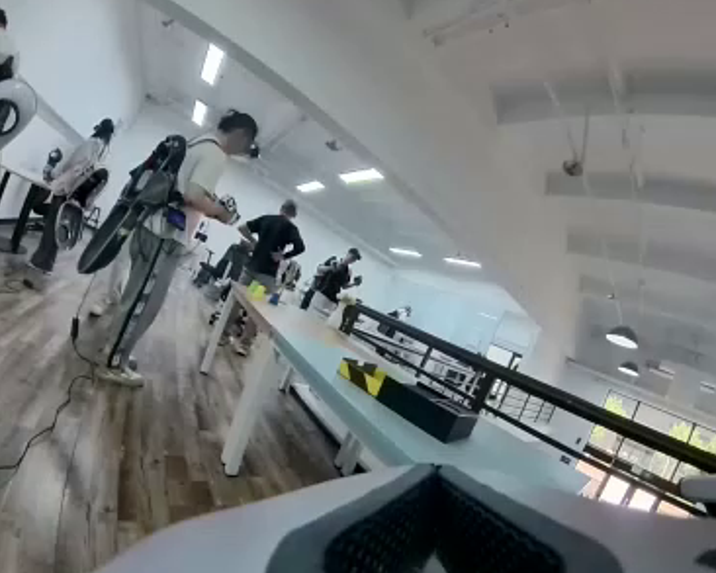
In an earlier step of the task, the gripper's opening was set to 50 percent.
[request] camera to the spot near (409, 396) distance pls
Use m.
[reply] 0.77 m
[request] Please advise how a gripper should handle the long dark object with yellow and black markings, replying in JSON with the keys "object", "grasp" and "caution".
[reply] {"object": "long dark object with yellow and black markings", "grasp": "close the jaws across its narrow width, near the middle", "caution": "lift it gently and keep it clear of the nearby railing"}
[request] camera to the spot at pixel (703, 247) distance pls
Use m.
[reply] 2.25 m
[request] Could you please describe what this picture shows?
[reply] The picture shows a tilted view of a bright, white-walled room with a wood-look floor, where several people stand near long tables beside a dark railing.
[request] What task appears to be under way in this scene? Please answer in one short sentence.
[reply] Several people appear to be working with or testing wearable or hand-held equipment in a large indoor workspace.
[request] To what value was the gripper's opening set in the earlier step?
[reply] 50 percent
